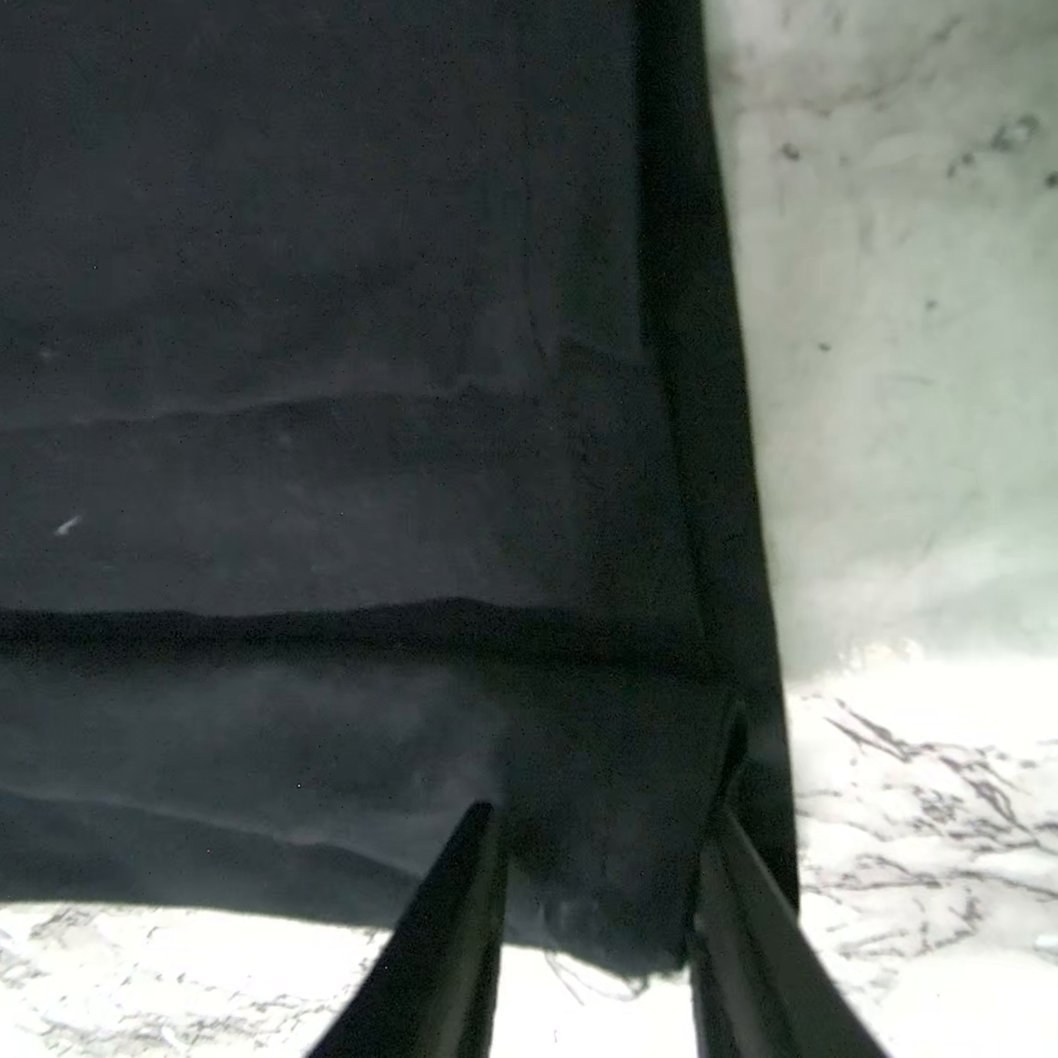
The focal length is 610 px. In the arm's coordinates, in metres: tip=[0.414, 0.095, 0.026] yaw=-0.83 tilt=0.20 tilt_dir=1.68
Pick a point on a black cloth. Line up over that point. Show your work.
Black cloth: at (254, 532)
Spot straight below the gripper: (604, 846)
Gap right in the picture ≈ -0.059 m
Gap up in the picture ≈ 0.042 m
Picture right, in the arm's axes = (cos(yaw), sin(yaw)) = (cos(-0.83), sin(-0.83)) = (0.675, -0.738)
Picture up, in the arm's axes = (-sin(yaw), cos(yaw)) = (0.738, 0.675)
Move = gap right × picture right + gap up × picture up = -0.059 × (0.675, -0.738) + 0.042 × (0.738, 0.675) = (-0.009, 0.072) m
New position = tip + move = (0.414, 0.095) + (-0.009, 0.072) = (0.405, 0.167) m
Distance to move = √((-0.009)² + 0.072²) = 0.073 m
Lined up to begin with (within 0.02 m)? 0.073 ≥ 0.02, so no
